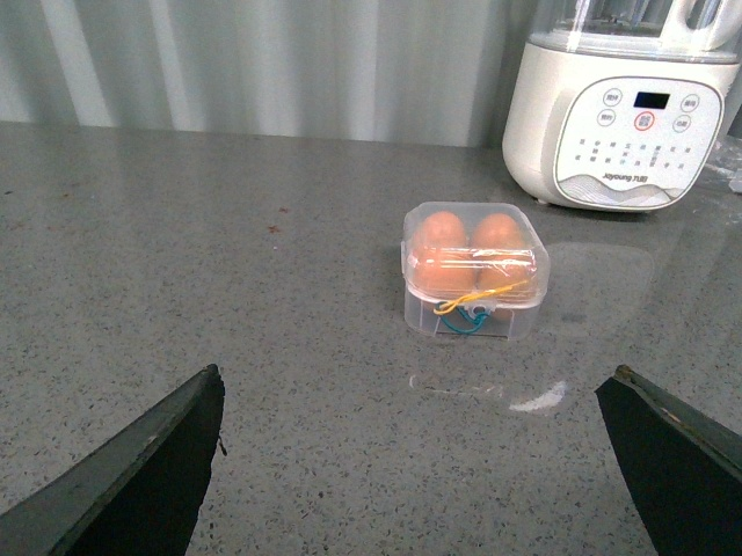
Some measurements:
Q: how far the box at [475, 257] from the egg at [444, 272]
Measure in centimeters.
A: 2.3 cm.
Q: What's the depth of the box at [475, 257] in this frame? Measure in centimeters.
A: 30.6 cm.
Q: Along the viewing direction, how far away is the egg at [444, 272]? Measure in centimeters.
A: 30.8 cm.
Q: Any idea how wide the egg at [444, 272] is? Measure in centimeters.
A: 4.3 cm.
